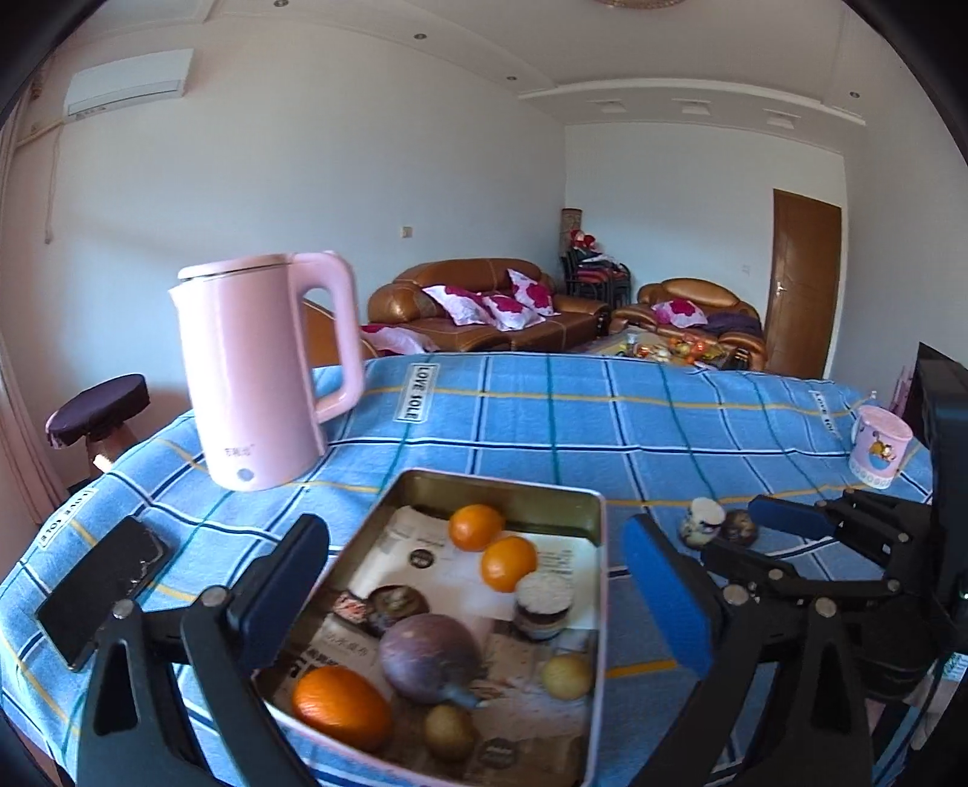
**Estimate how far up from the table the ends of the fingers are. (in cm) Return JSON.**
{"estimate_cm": 11.1}

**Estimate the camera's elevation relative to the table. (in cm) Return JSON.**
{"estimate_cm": 20.1}

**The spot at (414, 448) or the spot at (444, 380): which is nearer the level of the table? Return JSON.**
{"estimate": "spot at (414, 448)"}

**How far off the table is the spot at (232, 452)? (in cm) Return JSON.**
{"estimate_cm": 4.0}

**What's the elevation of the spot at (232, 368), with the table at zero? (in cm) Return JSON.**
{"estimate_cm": 11.6}

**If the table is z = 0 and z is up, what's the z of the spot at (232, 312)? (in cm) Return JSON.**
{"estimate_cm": 16.4}

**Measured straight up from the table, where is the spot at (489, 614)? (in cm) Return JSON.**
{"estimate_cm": 0.0}

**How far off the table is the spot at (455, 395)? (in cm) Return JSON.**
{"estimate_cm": 2.7}

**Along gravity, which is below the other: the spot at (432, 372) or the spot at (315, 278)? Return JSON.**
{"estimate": "spot at (432, 372)"}

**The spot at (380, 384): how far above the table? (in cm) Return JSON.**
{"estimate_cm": 3.3}

